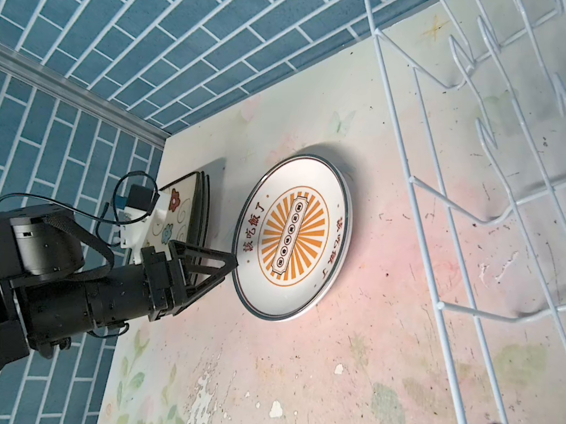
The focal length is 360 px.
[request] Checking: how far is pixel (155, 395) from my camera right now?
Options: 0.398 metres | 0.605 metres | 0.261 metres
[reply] 0.605 metres
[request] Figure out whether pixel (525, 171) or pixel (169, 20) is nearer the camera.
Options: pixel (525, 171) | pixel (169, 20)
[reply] pixel (525, 171)
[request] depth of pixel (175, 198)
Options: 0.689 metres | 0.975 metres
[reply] 0.689 metres
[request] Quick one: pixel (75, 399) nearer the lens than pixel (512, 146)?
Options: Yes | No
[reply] No
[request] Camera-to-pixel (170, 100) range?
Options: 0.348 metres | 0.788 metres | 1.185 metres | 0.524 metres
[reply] 0.788 metres
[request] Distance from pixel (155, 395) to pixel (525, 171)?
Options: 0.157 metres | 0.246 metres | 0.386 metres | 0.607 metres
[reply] 0.607 metres
